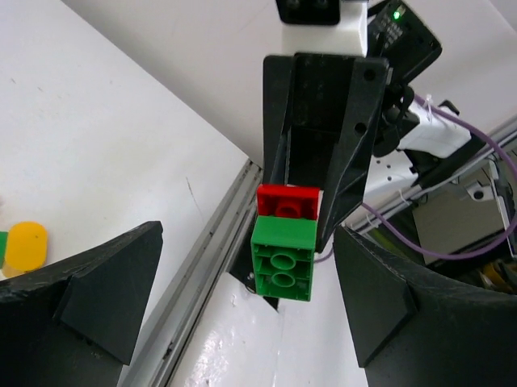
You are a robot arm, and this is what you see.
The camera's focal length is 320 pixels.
lateral correction for the green brick at (283, 258): right
range to the green brick at (283, 258): 0.167 m
